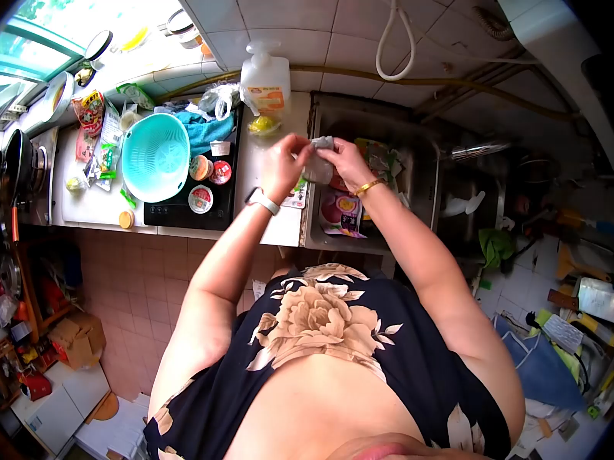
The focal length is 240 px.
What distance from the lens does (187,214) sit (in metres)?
0.59

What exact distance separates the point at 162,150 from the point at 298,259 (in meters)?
0.95

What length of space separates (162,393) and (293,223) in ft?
1.73

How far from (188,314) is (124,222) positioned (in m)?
0.53

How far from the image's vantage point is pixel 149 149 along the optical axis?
52.7 centimetres

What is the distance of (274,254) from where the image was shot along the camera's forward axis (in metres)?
1.46

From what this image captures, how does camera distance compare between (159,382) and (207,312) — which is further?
(207,312)

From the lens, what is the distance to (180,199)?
553mm

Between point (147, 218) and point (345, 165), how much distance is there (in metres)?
0.58

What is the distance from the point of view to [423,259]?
36.2cm

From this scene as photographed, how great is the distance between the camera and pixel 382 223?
0.41 meters

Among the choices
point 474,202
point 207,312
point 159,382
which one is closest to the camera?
point 159,382

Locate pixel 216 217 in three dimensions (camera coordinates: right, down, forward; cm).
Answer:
(-23.8, -3.4, 59.3)

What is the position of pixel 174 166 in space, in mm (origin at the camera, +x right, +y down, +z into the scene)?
(-363, -180, 561)

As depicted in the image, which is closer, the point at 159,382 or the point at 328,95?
the point at 159,382

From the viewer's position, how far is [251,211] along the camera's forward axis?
39.6 centimetres

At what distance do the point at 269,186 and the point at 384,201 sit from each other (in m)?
0.20

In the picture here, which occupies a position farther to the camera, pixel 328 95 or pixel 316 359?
pixel 328 95

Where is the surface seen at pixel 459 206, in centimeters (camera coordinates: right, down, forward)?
(48.2, -8.0, 62.8)

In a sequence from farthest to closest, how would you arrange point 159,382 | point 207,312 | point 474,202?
point 474,202 > point 207,312 > point 159,382

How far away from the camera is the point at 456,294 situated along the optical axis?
292mm

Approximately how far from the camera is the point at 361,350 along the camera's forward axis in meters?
0.23

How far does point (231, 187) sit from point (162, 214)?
0.23 meters
